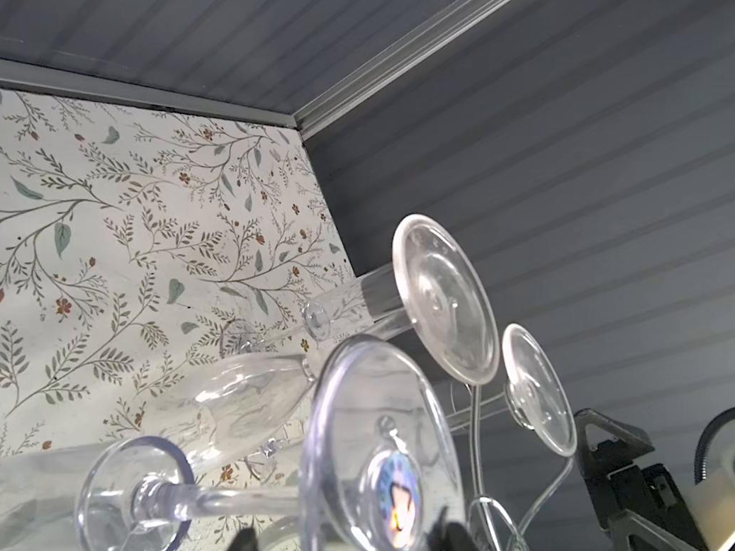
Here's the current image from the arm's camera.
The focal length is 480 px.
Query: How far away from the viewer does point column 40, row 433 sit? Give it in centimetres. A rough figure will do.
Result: That's 35 cm.
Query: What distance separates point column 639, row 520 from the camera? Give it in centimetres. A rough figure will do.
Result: 34 cm.
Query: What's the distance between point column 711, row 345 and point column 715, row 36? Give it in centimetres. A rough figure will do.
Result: Looks like 39 cm.
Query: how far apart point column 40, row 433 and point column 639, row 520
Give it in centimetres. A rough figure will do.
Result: About 44 cm.
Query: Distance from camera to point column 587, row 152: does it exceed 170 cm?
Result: No
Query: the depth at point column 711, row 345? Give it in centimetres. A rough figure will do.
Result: Roughly 71 cm from the viewpoint.
